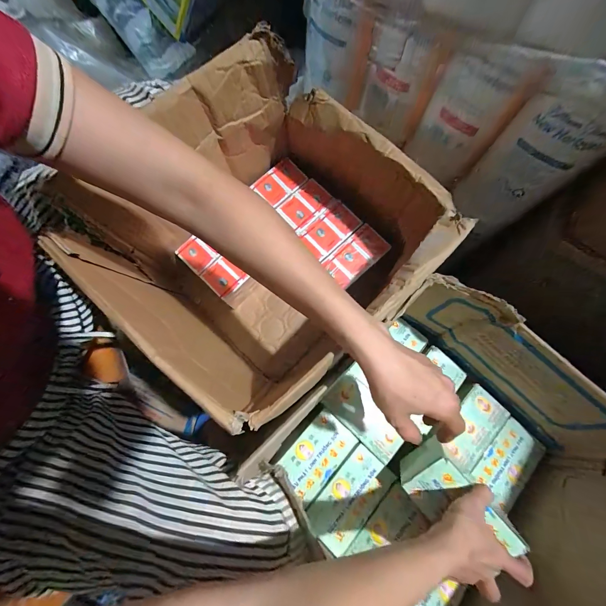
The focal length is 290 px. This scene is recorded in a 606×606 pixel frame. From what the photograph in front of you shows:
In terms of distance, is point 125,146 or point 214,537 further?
point 214,537

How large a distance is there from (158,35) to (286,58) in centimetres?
37.4

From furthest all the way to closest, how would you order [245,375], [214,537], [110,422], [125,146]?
[245,375]
[110,422]
[214,537]
[125,146]

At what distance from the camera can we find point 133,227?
1.328ft

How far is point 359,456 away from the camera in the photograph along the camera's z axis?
0.449 metres

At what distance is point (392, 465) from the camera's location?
445 millimetres

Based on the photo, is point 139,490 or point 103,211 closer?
point 139,490

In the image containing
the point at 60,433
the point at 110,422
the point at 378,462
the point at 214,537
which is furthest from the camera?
the point at 378,462

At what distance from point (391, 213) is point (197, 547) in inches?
18.67

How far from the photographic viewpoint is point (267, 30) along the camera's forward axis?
0.363m

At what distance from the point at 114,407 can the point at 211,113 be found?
416 millimetres

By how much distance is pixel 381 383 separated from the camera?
246mm

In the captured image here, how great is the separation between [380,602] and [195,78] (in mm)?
544

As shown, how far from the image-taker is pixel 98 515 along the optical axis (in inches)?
10.84

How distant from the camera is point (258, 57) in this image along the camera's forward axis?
38.0cm

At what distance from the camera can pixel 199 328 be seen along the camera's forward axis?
512 mm

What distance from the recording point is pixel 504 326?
1.252 feet

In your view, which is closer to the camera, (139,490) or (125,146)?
(125,146)

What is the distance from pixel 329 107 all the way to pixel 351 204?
5.98 inches

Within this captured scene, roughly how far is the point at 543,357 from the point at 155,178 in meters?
0.478

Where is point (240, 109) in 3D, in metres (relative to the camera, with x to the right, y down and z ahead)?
(-0.089, -0.275, 0.414)

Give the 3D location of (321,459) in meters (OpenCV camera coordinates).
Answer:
(0.029, 0.241, 0.445)

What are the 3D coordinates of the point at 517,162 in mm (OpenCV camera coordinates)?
(273, -178, 369)
